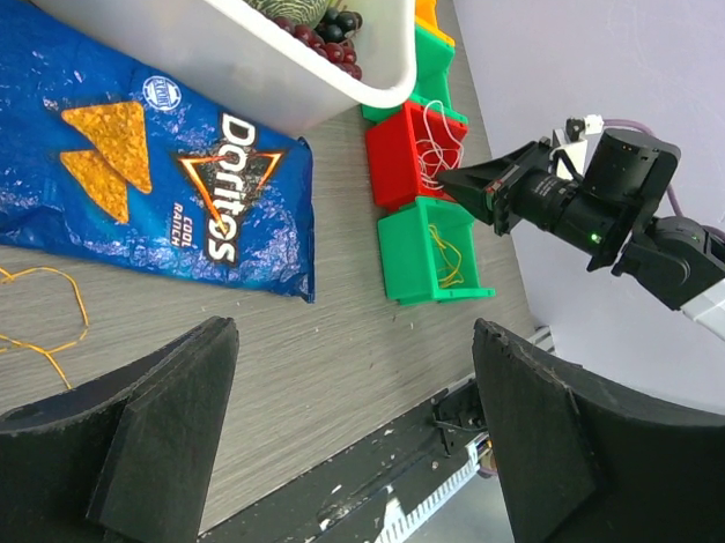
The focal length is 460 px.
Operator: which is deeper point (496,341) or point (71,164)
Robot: Point (71,164)
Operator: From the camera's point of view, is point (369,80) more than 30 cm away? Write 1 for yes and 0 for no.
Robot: 1
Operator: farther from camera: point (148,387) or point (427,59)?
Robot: Point (427,59)
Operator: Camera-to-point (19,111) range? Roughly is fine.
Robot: 29 cm
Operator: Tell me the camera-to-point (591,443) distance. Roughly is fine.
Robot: 7 cm
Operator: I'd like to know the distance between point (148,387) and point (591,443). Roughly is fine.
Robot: 8 cm
